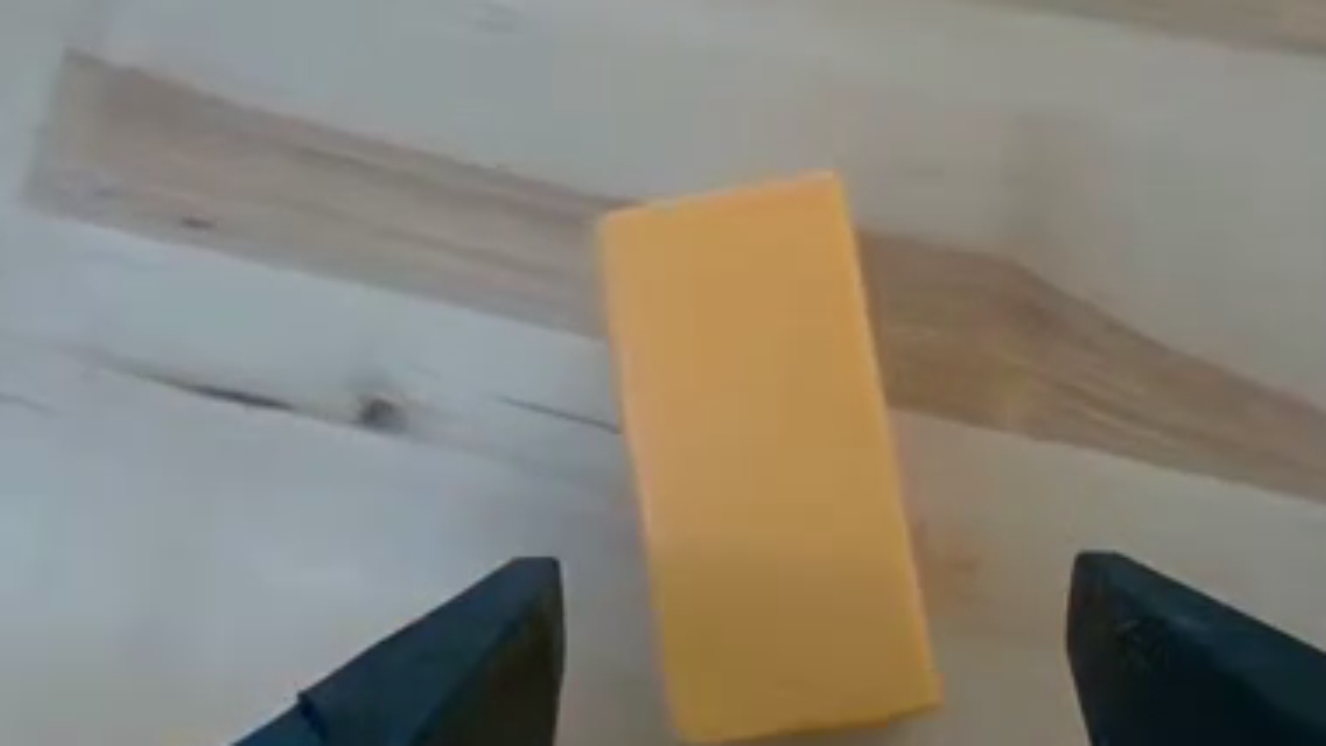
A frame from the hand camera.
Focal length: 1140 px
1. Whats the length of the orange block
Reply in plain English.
Around 6.0 centimeters, longest side.
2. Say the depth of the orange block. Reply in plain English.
Around 12.5 centimeters.
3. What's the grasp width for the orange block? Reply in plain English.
2.9 centimeters
